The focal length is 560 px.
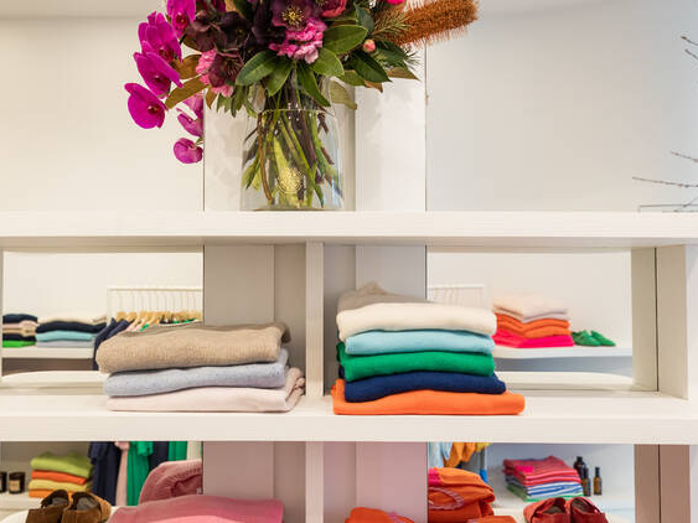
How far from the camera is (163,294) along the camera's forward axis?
39.9 inches

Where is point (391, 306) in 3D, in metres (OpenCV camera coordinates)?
(0.06, 0.06, 0.80)

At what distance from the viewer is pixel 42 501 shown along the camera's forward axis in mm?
969

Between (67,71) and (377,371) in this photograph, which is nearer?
(377,371)

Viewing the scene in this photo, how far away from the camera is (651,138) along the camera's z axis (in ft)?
5.37

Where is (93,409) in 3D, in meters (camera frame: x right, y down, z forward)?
(-0.36, 0.21, 0.77)

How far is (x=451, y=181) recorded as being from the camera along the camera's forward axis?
1.45 meters

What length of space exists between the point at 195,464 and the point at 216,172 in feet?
1.72

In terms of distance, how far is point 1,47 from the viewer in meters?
1.49

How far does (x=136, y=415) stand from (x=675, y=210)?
5.52 feet

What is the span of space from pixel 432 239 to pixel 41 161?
1.14m

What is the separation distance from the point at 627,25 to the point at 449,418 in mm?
1329

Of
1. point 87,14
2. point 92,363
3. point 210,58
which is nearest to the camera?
point 210,58

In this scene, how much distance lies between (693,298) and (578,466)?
364 mm

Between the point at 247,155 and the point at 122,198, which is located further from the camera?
the point at 122,198

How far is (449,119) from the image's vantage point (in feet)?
4.67

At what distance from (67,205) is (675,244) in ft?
4.46

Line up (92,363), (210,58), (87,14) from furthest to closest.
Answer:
(87,14)
(92,363)
(210,58)

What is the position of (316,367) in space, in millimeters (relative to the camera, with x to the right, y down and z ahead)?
(-52, 168, 892)

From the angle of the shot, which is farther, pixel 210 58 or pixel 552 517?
pixel 552 517

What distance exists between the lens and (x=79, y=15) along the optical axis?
4.53ft

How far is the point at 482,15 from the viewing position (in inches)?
54.7

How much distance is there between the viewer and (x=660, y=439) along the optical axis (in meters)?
0.78
